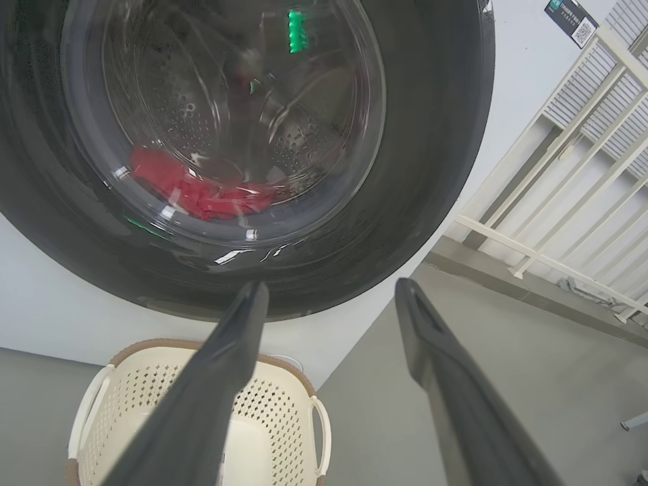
**Question:** Which is nearer to the camera, would you say: the point at x=77, y=179 or the point at x=568, y=265?
**Answer:** The point at x=77, y=179

**Question:** Which object lies further away from the lens, the point at x=530, y=275 or the point at x=206, y=208?
**Answer:** The point at x=530, y=275

**Question:** please estimate depth for the point at x=97, y=406
**Answer:** About 37.9 cm

**Question:** Distance from the point at x=551, y=119 to the point at x=530, y=275?
**Answer:** About 85.5 cm

**Question:** Is the point at x=399, y=133 in excess of 50 cm from the lens?
**Answer:** Nope

**Question:** If I'm looking through this camera, how far away is the point at x=551, y=119?
**Answer:** About 131.8 cm

**Question:** Taking depth into account, what's the distance between the point at x=568, y=265 and the point at x=77, y=179?
**Answer:** About 218.8 cm

**Question:** what is distance between the point at x=399, y=133 and the point at x=97, y=406
**Answer:** About 45.1 cm

